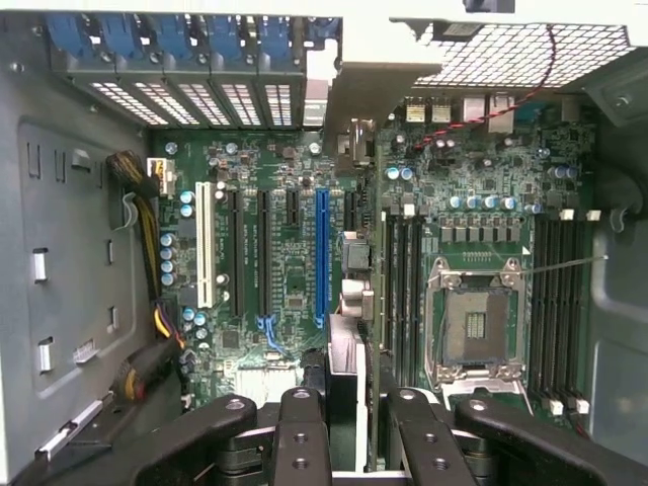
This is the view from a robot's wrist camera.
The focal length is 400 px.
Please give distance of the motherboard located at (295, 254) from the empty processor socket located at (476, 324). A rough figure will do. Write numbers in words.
One hundred forty-six millimetres.
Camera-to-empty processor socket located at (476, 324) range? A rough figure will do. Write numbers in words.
Two hundred ninety-nine millimetres.
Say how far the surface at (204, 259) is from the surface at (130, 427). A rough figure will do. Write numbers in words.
One hundred thirteen millimetres.
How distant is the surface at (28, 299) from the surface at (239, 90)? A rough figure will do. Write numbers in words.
One hundred thirty millimetres.
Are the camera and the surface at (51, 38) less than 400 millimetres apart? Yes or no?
Yes.
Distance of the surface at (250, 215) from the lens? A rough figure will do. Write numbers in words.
Two hundred eighty-three millimetres.
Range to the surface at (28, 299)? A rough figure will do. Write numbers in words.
One hundred fifty-six millimetres.
